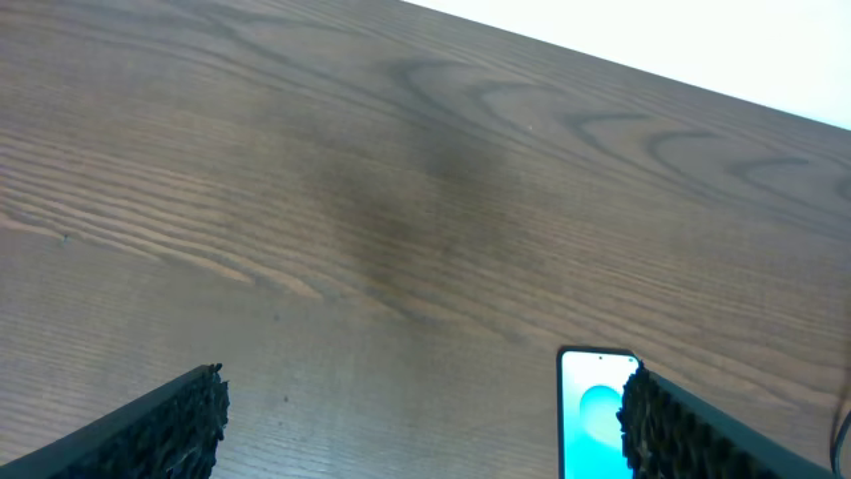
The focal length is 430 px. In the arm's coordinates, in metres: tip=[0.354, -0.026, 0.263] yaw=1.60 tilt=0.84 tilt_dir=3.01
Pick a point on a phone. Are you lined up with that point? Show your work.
Phone: at (595, 367)
Where the gripper would land if it went straight down: (367, 401)
Offset right in the picture ≈ 0.194 m
Offset up in the picture ≈ 0.029 m
Picture right, in the arm's axes = (cos(yaw), sin(yaw)) = (cos(1.60), sin(1.60)) = (-0.029, 1.000)
Picture up, in the arm's axes = (-sin(yaw), cos(yaw)) = (-1.000, -0.029)
Move = offset right · picture right + offset up · picture up = 0.194 · (-0.029, 1.000) + 0.029 · (-1.000, -0.029) = (-0.035, 0.193) m
Goal = tip + move = (0.354, -0.026) + (-0.035, 0.193) = (0.319, 0.167) m
Distance to move = √((-0.035)² + 0.193²) = 0.196 m
Lined up (within 0.02 m)? 0.196 ≥ 0.02, so no
